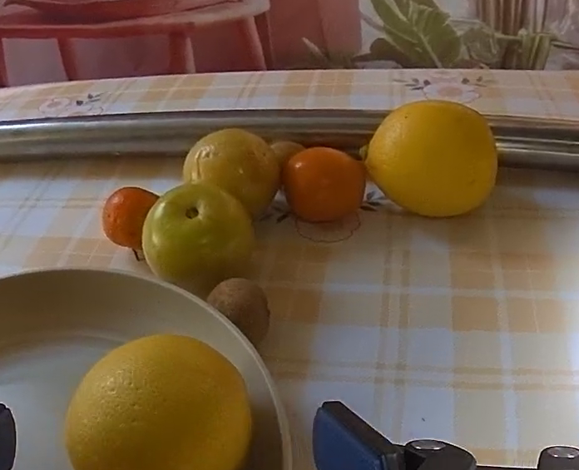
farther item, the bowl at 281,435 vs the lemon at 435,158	The lemon
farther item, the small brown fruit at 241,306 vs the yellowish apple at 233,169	The yellowish apple
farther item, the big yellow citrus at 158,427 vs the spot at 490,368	The spot at 490,368
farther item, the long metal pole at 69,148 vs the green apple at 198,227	The long metal pole
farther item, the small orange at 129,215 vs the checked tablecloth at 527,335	The small orange
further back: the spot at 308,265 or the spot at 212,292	The spot at 308,265
